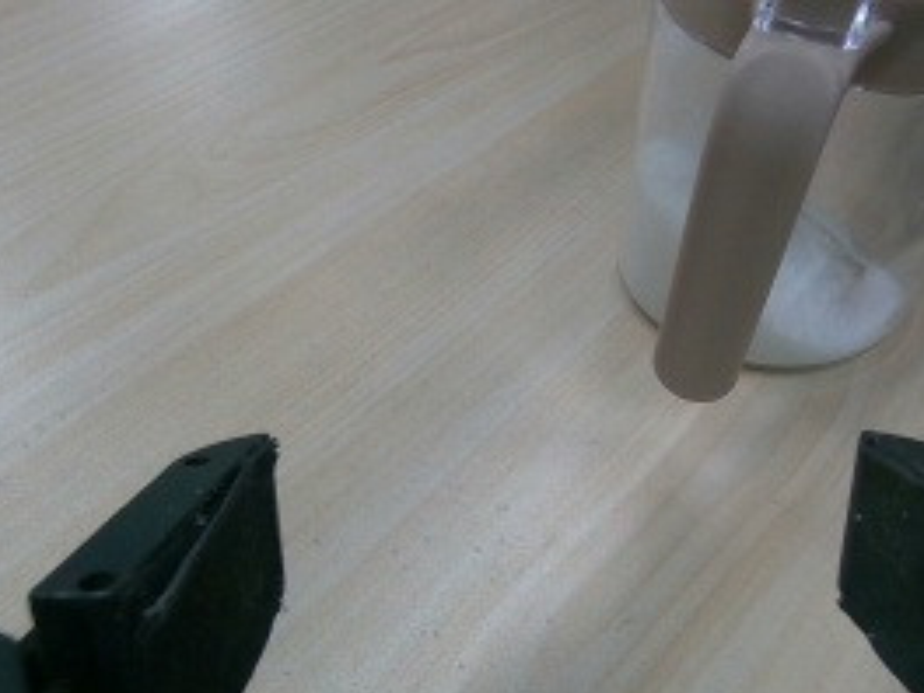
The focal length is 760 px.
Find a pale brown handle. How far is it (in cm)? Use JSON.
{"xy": [789, 71], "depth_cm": 11.5}
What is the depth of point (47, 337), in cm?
20.1
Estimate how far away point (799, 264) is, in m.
0.167
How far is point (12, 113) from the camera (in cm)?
26.9
